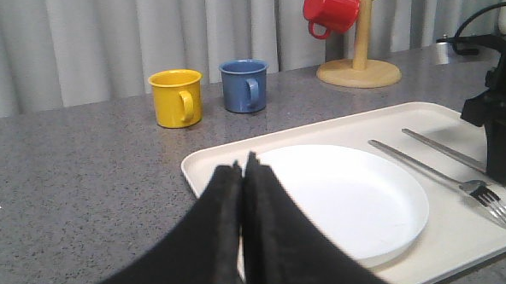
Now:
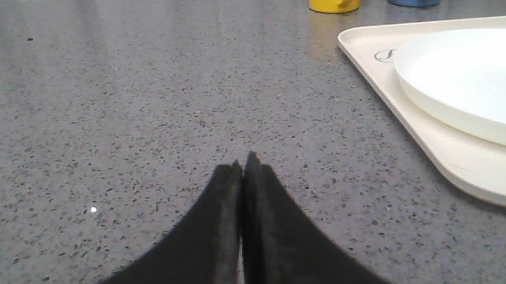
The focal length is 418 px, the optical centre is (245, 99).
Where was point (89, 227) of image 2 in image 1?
out of view
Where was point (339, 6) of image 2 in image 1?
[183, 122]
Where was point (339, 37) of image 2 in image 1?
[182, 166]
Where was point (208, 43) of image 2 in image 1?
[59, 184]
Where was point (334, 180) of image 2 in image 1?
out of view
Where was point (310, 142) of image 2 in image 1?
out of view
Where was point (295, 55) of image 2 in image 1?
[145, 189]
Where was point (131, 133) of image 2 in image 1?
out of view
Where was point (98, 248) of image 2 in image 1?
out of view
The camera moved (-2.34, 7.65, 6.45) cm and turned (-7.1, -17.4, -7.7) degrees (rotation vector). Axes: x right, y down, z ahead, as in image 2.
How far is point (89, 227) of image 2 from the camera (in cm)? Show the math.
Same point in image 1: out of view, so can't triangulate
Estimated depth ~ 21.1 cm
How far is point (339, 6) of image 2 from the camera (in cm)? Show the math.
Same point in image 1: (183, 122)
Lens distortion: small
Without the rotation = (183, 122) rotated by (7.1, 17.4, 7.7) degrees = (312, 70)
Disparity in y = 70 - 6 = 64 px
Pixels from centre = 70 - 99 = -29 px
Depth = (focal length * move down - pixels from centre * move ahead) / disparity = (418 * 7.65 - (-29) * 6.45) / 64 = (3197.7 - (-187.05)) / 64 = 3384.75 / 64 = 52.9 cm
